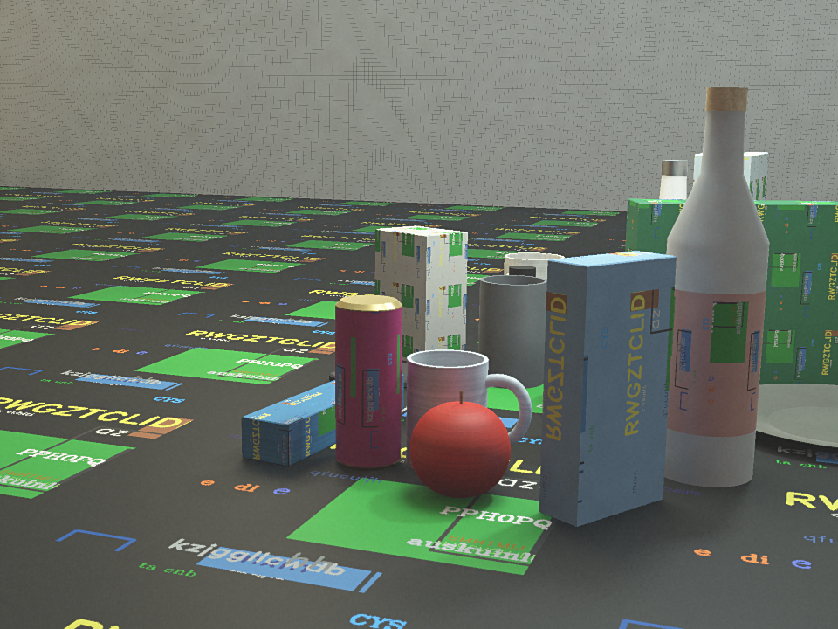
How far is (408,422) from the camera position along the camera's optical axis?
2.829ft

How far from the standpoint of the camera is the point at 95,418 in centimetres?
99.1

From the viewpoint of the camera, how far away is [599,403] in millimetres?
735

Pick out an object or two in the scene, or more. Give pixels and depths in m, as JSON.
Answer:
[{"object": "mug", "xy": [513, 327], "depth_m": 1.106}, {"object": "box", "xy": [425, 284], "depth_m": 1.198}]

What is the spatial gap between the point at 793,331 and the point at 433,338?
1.270 feet

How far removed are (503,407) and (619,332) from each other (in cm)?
32.3

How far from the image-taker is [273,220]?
9.476 feet

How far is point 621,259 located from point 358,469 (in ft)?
0.891

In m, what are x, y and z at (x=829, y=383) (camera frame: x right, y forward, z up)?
(0.434, 1.135, -0.072)

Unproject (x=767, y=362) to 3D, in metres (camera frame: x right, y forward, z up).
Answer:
(0.367, 1.130, -0.051)

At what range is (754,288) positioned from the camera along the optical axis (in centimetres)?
80.4

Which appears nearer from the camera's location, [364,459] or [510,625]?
[510,625]

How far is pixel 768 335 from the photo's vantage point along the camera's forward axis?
44.26 inches

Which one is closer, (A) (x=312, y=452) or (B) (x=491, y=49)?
(A) (x=312, y=452)

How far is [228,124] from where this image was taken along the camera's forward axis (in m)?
3.741

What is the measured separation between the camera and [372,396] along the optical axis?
83.7 cm

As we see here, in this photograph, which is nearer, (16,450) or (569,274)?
(569,274)

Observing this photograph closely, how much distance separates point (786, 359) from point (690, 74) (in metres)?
2.248
